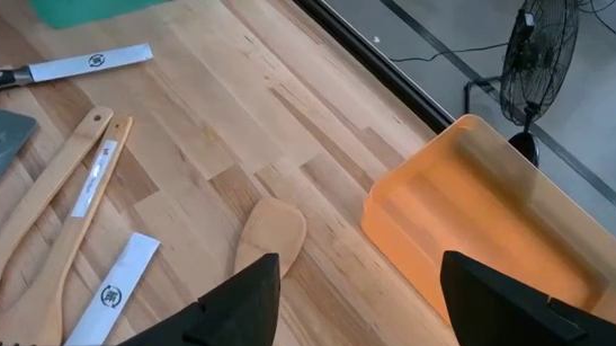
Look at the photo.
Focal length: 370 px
Pushed sideways the long way to the frame's border, which border does the wooden turner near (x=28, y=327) hit, right or left?
Right.

If the wooden turner were removed, would the number of items to the right of the gripper, from the camera's view, go down?
No.

Of left or right, which half of the picture lacks the part of the orange tray near (x=466, y=201)?
Left.

